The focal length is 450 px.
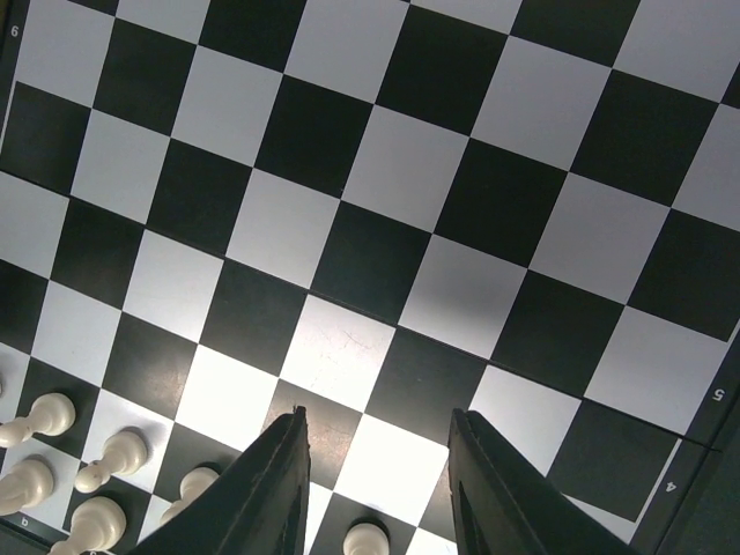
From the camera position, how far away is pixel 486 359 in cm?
14.5

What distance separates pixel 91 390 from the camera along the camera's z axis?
0.168 meters

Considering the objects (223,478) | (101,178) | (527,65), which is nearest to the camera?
(223,478)

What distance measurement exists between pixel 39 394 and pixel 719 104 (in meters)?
0.249

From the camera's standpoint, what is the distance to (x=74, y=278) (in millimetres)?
164

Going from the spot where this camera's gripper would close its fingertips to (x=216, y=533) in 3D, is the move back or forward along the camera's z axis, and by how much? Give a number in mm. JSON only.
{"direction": "back", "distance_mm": 44}

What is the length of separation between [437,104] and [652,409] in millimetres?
116

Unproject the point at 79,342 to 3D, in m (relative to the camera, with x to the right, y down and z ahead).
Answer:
(-0.107, 0.024, 0.167)

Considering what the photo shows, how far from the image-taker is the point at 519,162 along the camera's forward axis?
0.137 m

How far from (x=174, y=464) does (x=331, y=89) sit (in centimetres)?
14.4

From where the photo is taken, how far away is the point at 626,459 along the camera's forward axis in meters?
0.143

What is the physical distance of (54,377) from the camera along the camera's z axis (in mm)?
170

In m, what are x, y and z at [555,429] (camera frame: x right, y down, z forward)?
(0.061, 0.048, 0.145)

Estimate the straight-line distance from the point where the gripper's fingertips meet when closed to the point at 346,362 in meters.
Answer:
0.058

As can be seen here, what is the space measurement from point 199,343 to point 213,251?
1.31 inches

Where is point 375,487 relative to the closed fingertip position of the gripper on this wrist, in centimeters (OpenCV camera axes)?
(0.1, 3.9, 6.0)

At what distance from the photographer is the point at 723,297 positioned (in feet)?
0.438

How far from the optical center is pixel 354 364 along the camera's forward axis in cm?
15.2

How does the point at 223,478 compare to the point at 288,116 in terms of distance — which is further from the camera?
the point at 288,116

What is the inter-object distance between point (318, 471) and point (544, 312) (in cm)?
9.3

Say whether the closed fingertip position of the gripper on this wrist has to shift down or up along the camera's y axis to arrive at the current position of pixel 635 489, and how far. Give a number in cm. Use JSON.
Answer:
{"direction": "down", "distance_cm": 3.4}

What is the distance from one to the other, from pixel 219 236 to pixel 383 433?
87mm

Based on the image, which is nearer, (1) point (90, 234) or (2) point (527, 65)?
(2) point (527, 65)

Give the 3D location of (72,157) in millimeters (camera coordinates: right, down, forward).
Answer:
(-104, -43, 159)

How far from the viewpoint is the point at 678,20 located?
12.7 cm

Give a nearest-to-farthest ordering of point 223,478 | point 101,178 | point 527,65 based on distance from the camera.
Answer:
point 223,478, point 527,65, point 101,178
